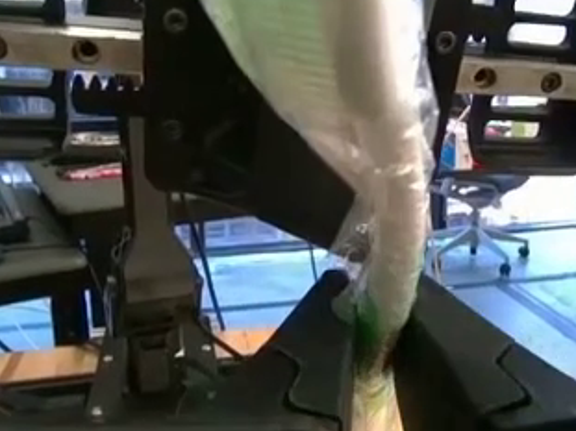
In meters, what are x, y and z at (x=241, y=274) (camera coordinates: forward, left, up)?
(3.445, 0.256, -0.333)

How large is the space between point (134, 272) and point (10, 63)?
436 mm

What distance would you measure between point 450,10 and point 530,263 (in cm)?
373.6

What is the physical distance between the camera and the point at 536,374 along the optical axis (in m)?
0.07

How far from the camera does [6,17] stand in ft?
0.48

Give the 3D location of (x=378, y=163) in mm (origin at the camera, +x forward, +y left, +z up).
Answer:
(82, -13, 7)

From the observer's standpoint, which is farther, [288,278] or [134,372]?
[288,278]

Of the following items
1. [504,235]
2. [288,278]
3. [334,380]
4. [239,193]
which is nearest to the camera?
[334,380]

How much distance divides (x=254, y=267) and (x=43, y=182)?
2.51 m

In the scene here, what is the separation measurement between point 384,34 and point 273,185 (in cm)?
5.9

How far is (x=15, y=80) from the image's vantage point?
15.6cm

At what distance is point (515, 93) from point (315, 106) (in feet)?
0.34

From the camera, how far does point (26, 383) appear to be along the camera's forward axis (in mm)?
641

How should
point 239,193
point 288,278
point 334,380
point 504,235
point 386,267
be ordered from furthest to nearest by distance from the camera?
1. point 504,235
2. point 288,278
3. point 239,193
4. point 386,267
5. point 334,380

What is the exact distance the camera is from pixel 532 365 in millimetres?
67

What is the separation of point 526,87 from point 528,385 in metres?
0.12

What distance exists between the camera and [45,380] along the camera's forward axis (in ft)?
2.13

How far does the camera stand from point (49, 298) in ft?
2.94

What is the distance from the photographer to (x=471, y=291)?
3.28 meters

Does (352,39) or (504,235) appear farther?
(504,235)

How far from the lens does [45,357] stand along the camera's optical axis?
2.360 ft

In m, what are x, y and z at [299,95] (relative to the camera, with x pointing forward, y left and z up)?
(0.088, -0.002, 0.018)

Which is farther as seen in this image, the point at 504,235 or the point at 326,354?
the point at 504,235
